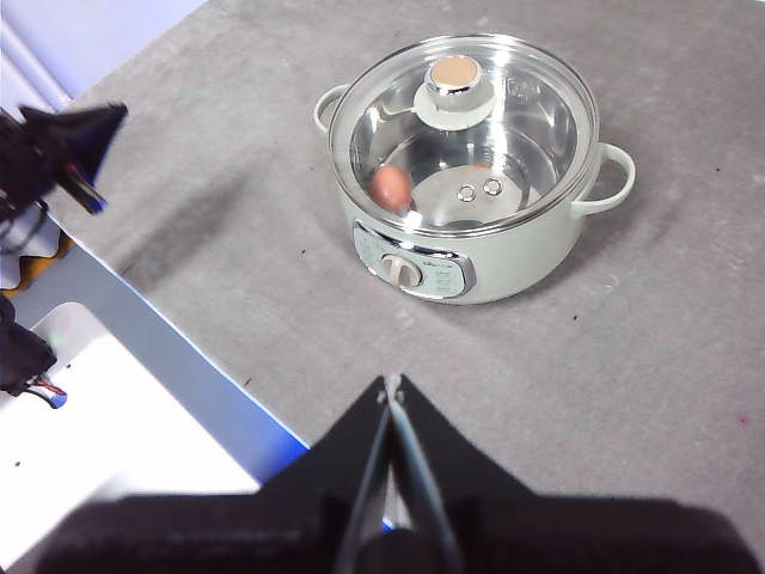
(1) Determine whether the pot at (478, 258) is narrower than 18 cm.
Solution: no
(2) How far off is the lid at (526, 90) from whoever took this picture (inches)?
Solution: approx. 20.4 in
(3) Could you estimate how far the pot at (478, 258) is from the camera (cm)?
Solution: approx. 45.0 cm
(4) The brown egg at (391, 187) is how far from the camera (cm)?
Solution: approx. 57.0 cm
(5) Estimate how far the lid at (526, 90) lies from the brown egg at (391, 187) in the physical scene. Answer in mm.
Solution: approx. 162 mm
